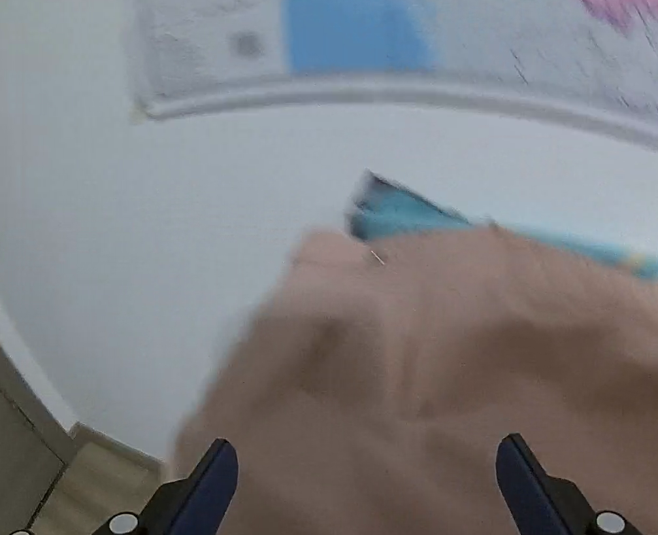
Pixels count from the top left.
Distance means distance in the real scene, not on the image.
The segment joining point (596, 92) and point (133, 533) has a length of twenty-seven centimetres.
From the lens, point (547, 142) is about twenty-one centimetres away.
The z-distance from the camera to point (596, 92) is eighteen centimetres.
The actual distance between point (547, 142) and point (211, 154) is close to twenty-three centimetres.
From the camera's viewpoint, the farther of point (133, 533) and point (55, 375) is point (55, 375).
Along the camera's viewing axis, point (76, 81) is twenty-eight centimetres out.
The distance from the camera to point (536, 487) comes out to seven centimetres.
